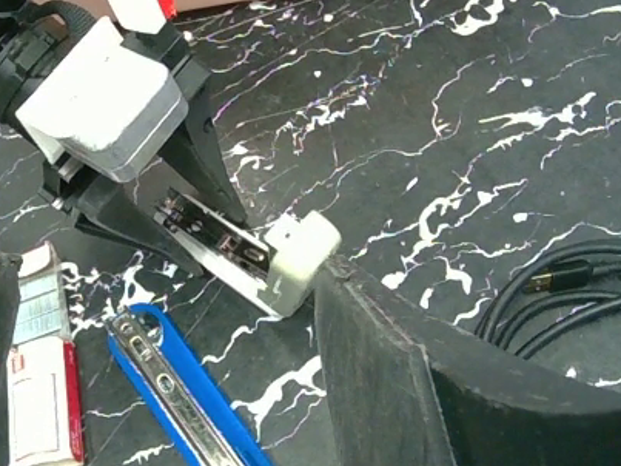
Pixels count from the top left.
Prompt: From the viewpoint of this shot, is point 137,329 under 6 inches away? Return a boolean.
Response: false

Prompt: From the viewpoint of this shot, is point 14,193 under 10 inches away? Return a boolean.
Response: false

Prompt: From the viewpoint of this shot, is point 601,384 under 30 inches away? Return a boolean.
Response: true

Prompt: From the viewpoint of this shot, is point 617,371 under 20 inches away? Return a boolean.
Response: true

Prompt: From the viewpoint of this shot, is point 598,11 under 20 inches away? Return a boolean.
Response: true

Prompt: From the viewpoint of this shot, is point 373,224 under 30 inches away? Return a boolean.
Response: true

